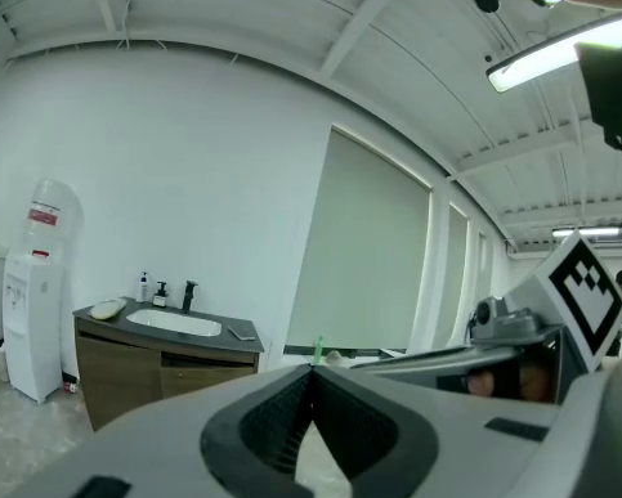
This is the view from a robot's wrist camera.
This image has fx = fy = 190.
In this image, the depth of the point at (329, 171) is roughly 1.71 m.
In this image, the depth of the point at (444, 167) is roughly 2.09 m.
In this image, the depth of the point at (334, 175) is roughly 1.73 m.
